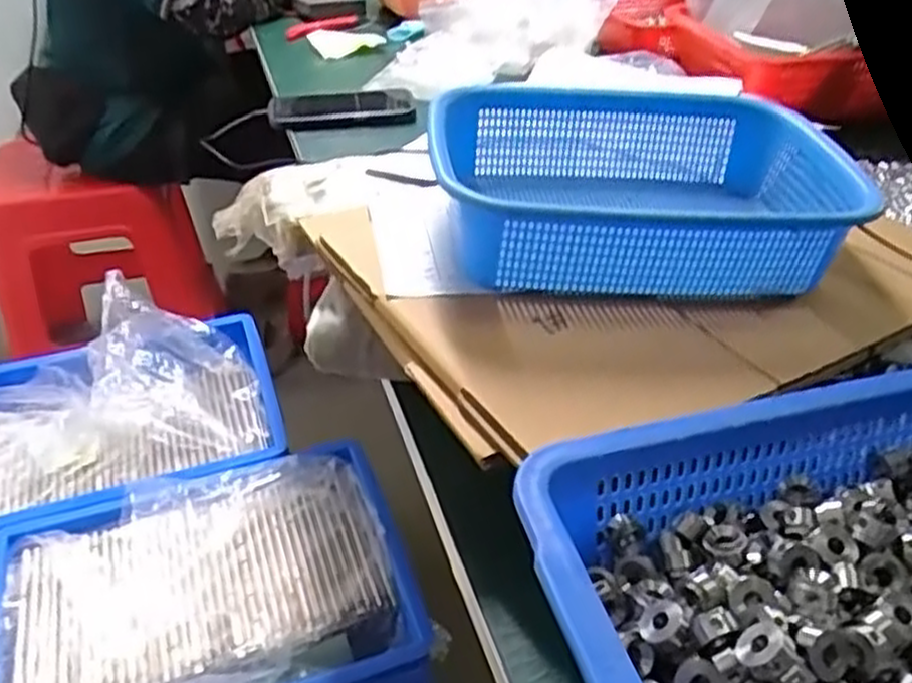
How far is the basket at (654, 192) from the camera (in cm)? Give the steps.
Opposite edges: (437, 181), (884, 203)
Actual size ≈ 31.4 cm
Apparent size = √((884 - 437)² + (203 - 181)²) = 448 px
Focal length ≈ 800 px
Depth = focal length × actual size / apparent size = 800 × 31.4 / 448 = 56.1 cm
